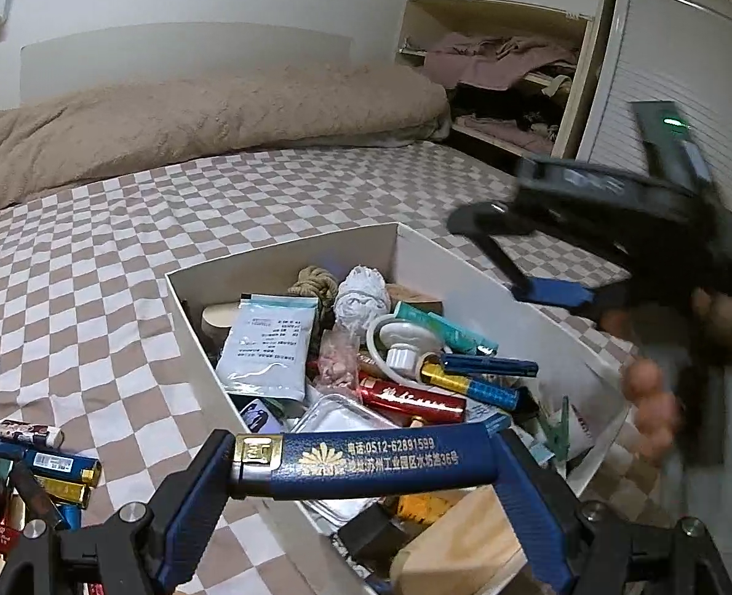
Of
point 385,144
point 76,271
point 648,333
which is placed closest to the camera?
point 648,333

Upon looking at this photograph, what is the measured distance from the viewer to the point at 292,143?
0.965m

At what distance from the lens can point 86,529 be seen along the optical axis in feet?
0.182

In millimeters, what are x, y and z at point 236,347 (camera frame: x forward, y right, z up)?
(272, -98, -37)

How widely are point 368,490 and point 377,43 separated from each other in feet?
5.264

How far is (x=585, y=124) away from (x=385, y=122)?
61.6 cm

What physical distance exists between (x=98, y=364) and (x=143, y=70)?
1.012 metres

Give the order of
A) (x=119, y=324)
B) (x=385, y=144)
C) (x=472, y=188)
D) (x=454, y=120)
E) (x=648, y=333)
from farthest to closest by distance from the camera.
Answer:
(x=454, y=120), (x=385, y=144), (x=472, y=188), (x=119, y=324), (x=648, y=333)

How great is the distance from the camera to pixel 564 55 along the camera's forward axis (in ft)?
3.037

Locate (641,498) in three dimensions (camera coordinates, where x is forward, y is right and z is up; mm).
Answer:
(257, 273, -186)

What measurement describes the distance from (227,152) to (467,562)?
3.255 feet

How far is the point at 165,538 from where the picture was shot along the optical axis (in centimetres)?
5.9

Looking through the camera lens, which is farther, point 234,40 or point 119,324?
point 234,40

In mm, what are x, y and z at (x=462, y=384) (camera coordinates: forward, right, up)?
(270, 72, -64)

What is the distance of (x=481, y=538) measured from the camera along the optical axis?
16.4 cm

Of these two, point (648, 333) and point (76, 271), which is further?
point (76, 271)

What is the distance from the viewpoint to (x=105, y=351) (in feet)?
1.077

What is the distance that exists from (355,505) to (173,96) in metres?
1.002

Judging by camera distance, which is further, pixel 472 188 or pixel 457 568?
pixel 472 188

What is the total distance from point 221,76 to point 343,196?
1.819 feet

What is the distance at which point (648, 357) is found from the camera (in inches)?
5.03

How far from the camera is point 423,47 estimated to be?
1292mm

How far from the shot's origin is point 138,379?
1.011 ft
